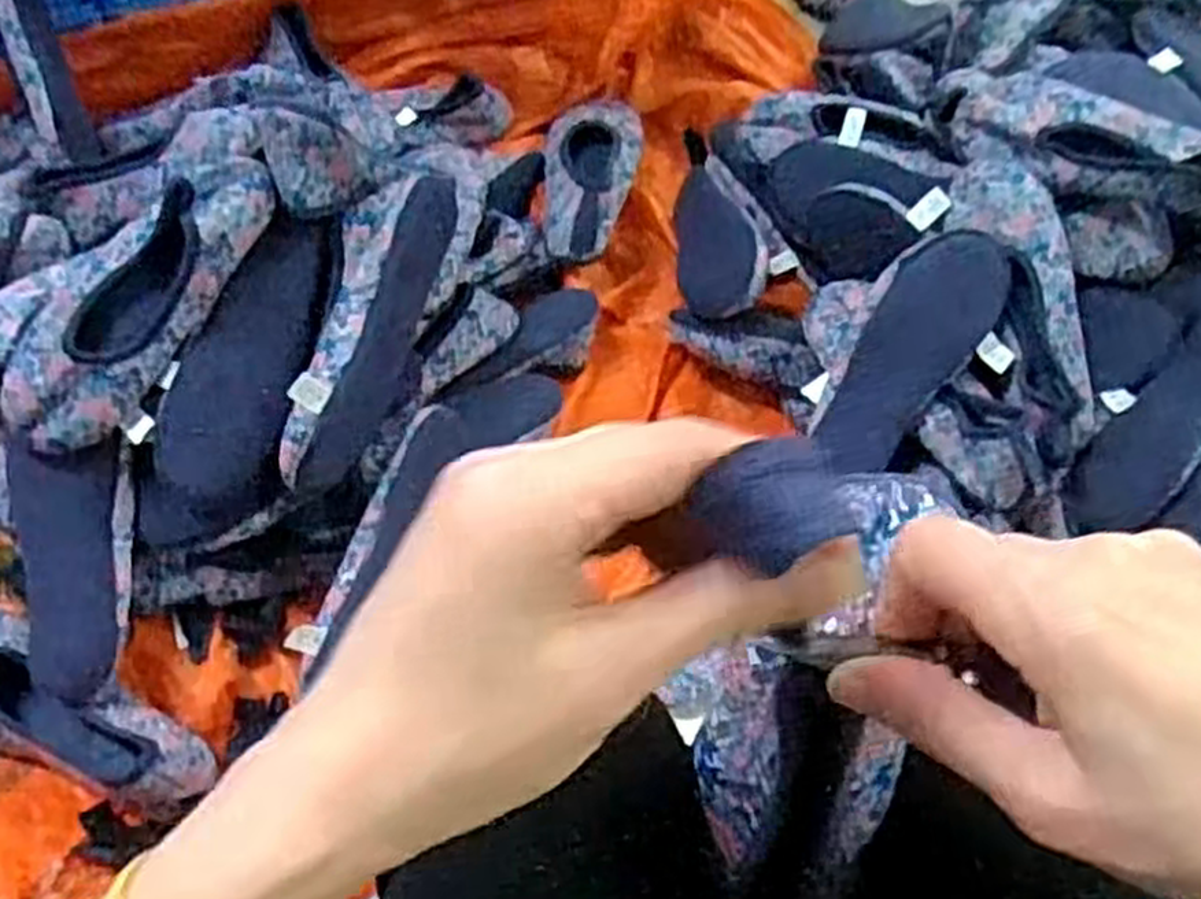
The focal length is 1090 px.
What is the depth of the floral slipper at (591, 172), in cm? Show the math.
Opposite edges: (594, 101), (589, 261)
Actual size across the view ≈ 16.9 cm
Apparent size = √((594 − 589)² + (261 − 101)²) = 160 px
Depth = focal length × actual size ÷ apparent size = 1090 × 16.9 ÷ 160 = 115.1 cm
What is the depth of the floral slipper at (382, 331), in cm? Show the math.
Opposite edges: (420, 175), (310, 494)
Actual size across the view ≈ 26.4 cm
Apparent size = √((420 − 310)² + (494 − 175)²) = 337 px
Depth = focal length × actual size ÷ apparent size = 1090 × 26.4 ÷ 337 = 85.4 cm
